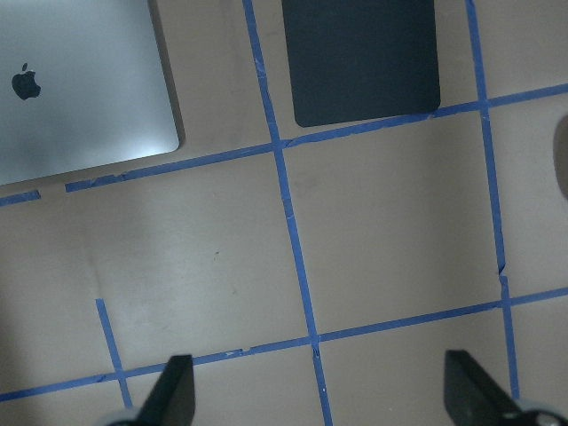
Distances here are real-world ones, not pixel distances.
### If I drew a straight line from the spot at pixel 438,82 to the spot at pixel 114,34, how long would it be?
about 35.7 centimeters

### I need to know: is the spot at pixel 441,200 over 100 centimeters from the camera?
no

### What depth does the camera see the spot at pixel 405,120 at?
about 46.6 centimeters

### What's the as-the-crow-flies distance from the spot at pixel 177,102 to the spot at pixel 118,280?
about 22.1 centimeters

